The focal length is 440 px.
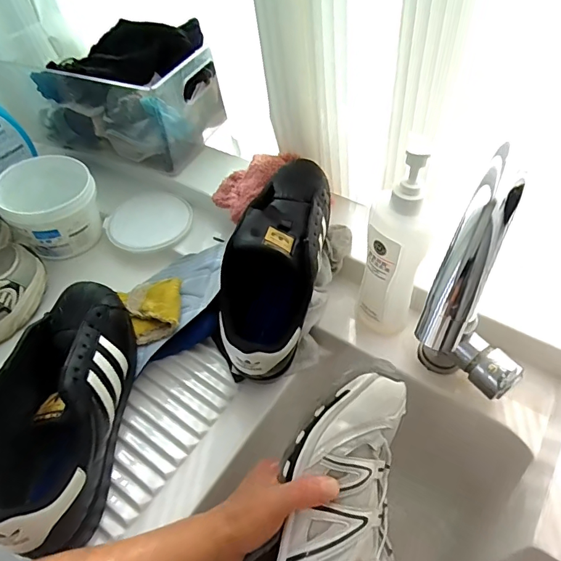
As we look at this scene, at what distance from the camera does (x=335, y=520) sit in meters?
0.35

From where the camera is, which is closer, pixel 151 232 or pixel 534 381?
pixel 534 381

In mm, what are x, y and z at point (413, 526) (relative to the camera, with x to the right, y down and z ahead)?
(162, 298, 531)

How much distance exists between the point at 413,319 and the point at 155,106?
1.390 ft

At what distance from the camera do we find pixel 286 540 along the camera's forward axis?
1.190 feet

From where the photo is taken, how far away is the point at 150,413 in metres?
0.47

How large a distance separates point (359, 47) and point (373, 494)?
414mm

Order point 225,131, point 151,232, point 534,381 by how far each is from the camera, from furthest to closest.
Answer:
1. point 225,131
2. point 151,232
3. point 534,381

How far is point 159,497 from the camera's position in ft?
1.37

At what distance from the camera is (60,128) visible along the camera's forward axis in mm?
674

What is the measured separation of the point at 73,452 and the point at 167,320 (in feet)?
0.56

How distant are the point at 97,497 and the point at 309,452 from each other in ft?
0.65

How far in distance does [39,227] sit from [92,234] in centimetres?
6.9

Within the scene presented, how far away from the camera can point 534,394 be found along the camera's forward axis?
0.46 m

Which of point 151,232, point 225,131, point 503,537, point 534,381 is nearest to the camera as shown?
point 503,537

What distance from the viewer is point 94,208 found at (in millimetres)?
606

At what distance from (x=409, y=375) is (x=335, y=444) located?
7.50 inches

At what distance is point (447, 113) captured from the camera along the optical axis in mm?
436

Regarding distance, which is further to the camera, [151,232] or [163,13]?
[163,13]

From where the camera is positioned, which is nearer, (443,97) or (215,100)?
(443,97)

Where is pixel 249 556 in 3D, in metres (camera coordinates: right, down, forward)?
(-0.027, 0.237, 0.375)

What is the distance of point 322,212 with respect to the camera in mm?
496

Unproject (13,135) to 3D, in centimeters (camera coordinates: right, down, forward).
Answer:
(-39.8, -21.6, 65.4)
